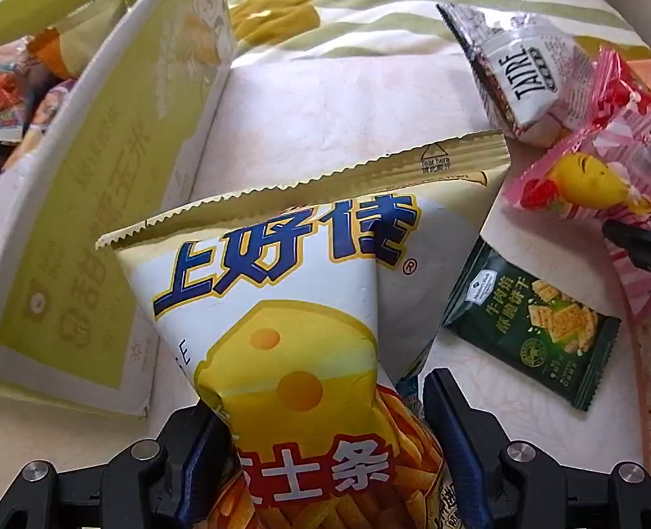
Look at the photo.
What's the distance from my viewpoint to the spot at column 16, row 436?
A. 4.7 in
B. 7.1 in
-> B.
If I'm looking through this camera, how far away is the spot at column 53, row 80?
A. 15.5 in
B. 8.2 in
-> B.
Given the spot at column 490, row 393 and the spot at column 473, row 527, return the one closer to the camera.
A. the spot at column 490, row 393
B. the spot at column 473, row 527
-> B.
